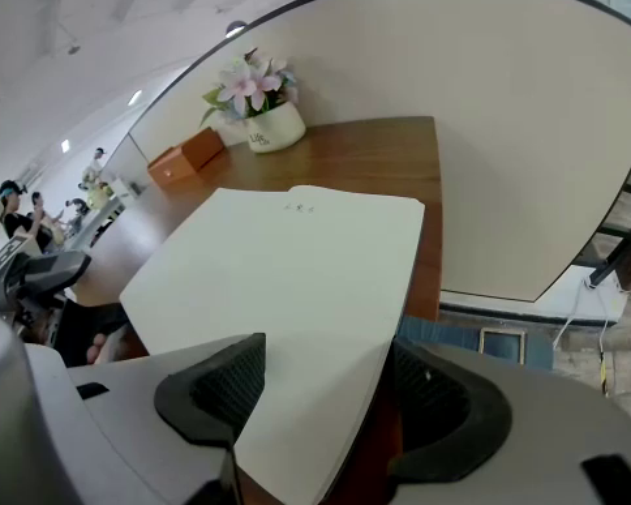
(1) Guess how far point x=202, y=302 is from the lens. Use a full sentence.
Solution: From the lens, point x=202, y=302 is about 15.3 centimetres away.
(2) what depth is point x=453, y=287 at
Use a full sentence.
Solution: By my estimate, point x=453, y=287 is 63.3 centimetres from the camera.
(3) How far off is point x=185, y=352 from whoever took this picture? Use a full sentence.
Solution: From where the picture was taken, point x=185, y=352 is about 6.5 centimetres away.
